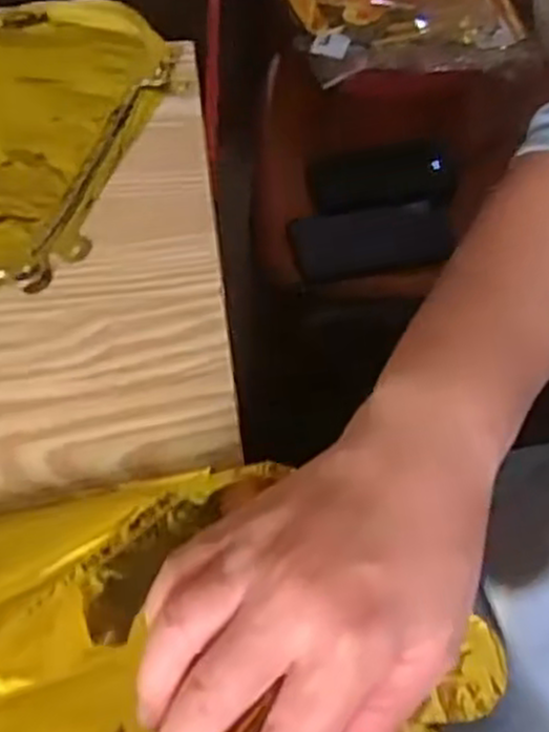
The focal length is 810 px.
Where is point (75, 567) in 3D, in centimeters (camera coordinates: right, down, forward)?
(-7.7, 7.7, 32.6)

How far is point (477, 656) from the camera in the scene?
323mm

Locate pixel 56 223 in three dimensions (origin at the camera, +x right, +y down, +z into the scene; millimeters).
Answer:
(-113, -75, 421)

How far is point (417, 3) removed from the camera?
92.7 cm

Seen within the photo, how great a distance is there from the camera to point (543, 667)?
0.292 meters

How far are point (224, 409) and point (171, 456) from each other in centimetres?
3.1

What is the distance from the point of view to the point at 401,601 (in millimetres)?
261

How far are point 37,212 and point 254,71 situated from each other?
4.132 feet

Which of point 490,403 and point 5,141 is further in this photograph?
point 5,141

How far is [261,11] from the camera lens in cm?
151.9

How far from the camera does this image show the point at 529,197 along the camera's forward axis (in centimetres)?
36.7

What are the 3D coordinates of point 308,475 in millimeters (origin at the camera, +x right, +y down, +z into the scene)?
(12, 38, 294)

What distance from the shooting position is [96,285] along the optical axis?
40.2 cm

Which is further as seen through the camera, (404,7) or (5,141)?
(404,7)

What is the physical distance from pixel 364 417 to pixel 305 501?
39 mm

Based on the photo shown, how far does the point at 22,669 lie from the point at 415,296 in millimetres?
600

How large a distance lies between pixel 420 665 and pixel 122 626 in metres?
0.112

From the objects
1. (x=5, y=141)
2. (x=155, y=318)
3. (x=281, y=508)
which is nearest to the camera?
(x=281, y=508)

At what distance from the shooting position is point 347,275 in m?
0.826

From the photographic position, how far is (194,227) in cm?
42.2

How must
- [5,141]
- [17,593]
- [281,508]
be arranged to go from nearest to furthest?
[281,508] < [17,593] < [5,141]

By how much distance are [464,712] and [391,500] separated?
0.098 meters
